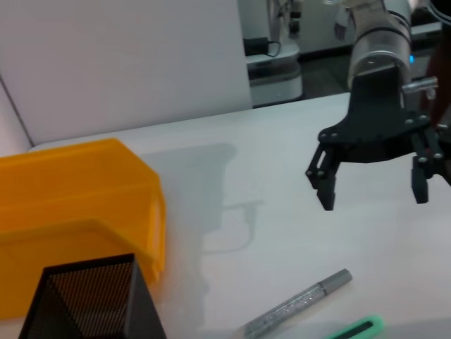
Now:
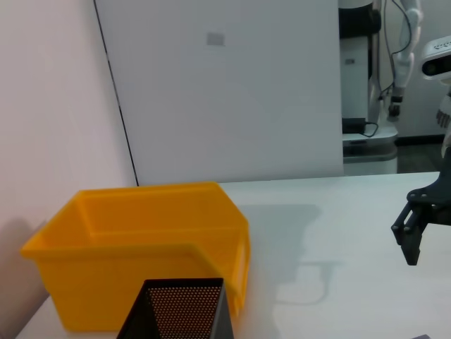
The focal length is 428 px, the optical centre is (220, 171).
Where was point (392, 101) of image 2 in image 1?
[292, 17]
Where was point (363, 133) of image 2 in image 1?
[267, 53]
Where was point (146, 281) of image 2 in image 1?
[45, 269]
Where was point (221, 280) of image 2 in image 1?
[132, 255]
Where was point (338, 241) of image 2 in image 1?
[253, 179]
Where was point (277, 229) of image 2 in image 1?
[192, 174]
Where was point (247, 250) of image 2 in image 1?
[161, 205]
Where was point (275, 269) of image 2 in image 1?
[193, 219]
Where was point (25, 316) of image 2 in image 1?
out of view
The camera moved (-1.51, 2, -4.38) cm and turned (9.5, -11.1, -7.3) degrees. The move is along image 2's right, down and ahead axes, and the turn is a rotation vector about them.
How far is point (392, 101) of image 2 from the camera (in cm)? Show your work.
Same point in image 1: (292, 17)
Lens distortion: small
With the camera's turn undone = (292, 17) rotated by (-9.5, 11.1, 7.3) degrees = (391, 103)
Shift in y = 103 − 101 = 2 px, too small to triangulate
Depth by eye ≈ 212.2 cm
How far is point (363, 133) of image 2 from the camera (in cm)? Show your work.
Same point in image 1: (267, 53)
Lens distortion: small
With the camera's turn undone = (267, 53) rotated by (-9.5, 11.1, 7.3) degrees = (362, 136)
Shift in y = 136 − 133 = 3 px, too small to triangulate
Depth by eye ≈ 224.9 cm
